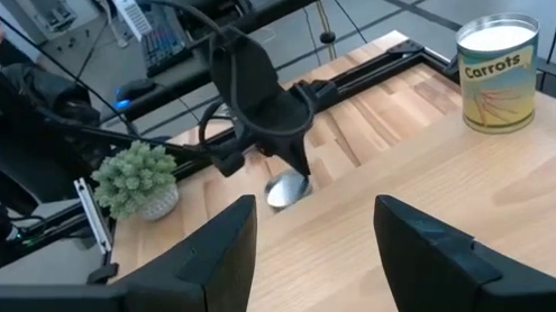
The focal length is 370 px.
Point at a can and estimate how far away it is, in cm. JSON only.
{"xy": [497, 40], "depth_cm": 32.6}
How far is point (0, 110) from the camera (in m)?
0.611
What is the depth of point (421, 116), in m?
0.661
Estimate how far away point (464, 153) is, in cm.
37.4
